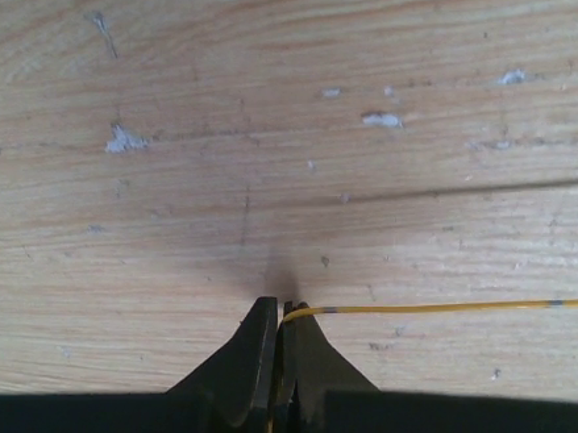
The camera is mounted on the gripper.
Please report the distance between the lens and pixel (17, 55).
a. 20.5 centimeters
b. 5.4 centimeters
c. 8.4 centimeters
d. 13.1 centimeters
d.
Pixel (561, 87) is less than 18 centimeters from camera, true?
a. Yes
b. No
a.
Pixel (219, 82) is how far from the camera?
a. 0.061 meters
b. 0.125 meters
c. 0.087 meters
b.
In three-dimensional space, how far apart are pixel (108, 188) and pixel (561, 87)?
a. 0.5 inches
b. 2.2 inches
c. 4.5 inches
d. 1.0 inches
c.
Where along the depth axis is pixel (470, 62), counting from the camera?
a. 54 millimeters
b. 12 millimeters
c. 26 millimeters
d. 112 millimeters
d.
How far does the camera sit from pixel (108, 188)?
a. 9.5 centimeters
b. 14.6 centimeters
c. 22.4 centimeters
b.
